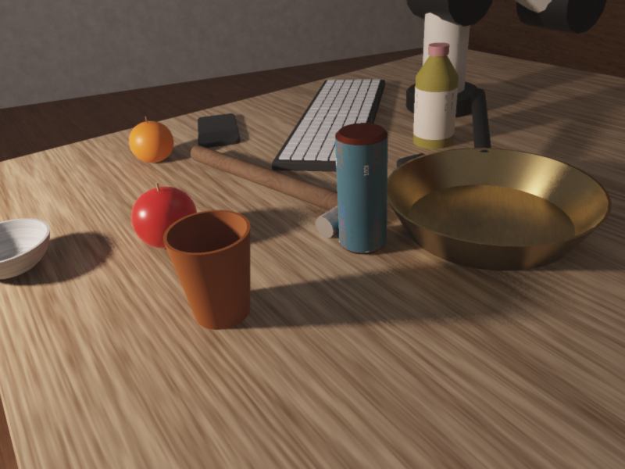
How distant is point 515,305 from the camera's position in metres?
0.489

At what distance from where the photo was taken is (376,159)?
51.8cm

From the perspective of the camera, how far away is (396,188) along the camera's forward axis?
63.7 centimetres

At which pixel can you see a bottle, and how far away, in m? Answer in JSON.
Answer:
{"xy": [435, 99], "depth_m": 0.772}

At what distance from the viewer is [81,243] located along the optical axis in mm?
635

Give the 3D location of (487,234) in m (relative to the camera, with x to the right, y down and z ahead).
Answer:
(0.195, 0.000, 0.587)

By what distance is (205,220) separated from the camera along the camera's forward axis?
49.3 cm

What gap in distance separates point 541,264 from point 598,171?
0.867 ft

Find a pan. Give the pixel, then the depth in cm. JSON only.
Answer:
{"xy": [495, 203], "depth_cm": 64.7}

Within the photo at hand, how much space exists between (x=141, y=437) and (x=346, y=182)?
0.297 meters

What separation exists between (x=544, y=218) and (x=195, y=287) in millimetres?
406

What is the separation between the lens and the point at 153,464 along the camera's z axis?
36.9cm

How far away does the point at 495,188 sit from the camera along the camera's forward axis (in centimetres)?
68.0

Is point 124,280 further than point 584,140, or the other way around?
point 584,140

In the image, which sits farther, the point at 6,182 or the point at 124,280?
the point at 6,182

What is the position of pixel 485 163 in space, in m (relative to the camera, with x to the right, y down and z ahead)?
(0.227, -0.093, 0.690)

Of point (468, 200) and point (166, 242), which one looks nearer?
point (166, 242)

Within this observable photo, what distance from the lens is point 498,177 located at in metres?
0.685

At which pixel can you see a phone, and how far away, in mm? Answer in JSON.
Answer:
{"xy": [218, 130], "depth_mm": 919}

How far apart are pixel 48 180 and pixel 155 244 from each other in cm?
32.8

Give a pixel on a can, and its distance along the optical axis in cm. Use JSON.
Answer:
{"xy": [362, 187], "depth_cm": 52.9}
